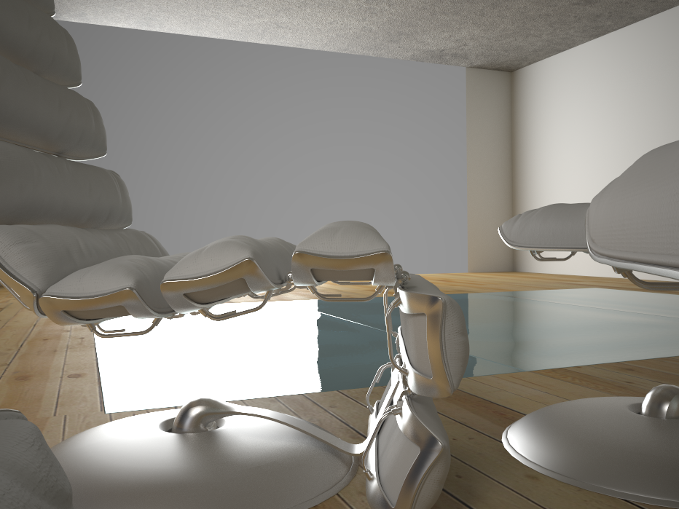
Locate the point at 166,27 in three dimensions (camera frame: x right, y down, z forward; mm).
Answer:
(-1666, -2188, 6160)

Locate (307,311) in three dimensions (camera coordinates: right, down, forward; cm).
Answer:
(-17, 30, 346)

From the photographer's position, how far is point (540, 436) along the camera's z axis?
111cm

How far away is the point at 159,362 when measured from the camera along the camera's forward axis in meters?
2.00

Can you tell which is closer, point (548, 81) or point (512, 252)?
point (548, 81)

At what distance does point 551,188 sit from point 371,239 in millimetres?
6861

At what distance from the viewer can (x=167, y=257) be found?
1096 mm

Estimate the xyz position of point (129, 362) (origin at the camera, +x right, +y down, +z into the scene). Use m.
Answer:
(-0.64, 0.33, 2.00)

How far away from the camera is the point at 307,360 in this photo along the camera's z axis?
2026 millimetres

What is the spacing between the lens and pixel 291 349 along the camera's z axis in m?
2.22

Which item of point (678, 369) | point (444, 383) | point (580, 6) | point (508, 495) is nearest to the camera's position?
point (444, 383)

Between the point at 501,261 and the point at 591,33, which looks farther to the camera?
the point at 501,261

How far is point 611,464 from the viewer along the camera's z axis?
974 millimetres

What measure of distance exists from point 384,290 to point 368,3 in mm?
2532

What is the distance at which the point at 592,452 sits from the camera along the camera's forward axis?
1010 mm

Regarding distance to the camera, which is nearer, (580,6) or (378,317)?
(378,317)

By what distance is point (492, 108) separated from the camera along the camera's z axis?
7.74 metres

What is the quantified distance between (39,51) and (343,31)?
5463 mm

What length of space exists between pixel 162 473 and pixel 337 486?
0.25 meters

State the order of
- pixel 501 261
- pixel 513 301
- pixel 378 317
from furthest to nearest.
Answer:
pixel 501 261 → pixel 513 301 → pixel 378 317

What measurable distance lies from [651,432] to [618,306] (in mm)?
2766

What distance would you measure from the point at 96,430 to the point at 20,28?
27.6 inches

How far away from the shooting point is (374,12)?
5769 millimetres
